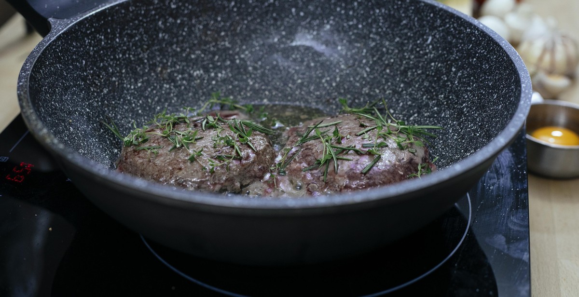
Prompt: Edge to edge, how wide is the garlic clove seen at (550, 84)? Report lengths in centimeters. Digits only.
Response: 1.9

Prompt: How distant is the garlic clove seen at (550, 84) from the beef patty seen at (343, 157)? Report lengths in centimeters. Digits only.
Response: 24.3

Prompt: How long is the garlic clove seen at (550, 84) please? Report lengths in centimeters. Digits only.
Response: 3.1

